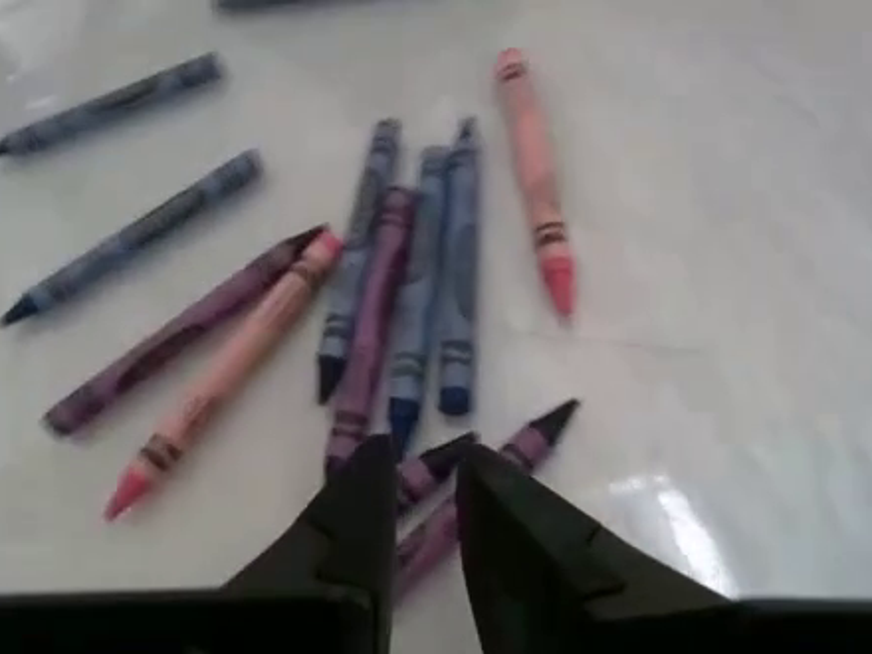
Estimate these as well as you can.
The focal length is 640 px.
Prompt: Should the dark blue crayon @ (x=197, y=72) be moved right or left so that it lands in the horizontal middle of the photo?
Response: right

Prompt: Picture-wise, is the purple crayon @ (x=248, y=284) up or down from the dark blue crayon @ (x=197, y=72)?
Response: down

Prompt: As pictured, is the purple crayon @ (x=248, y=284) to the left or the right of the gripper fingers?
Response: left

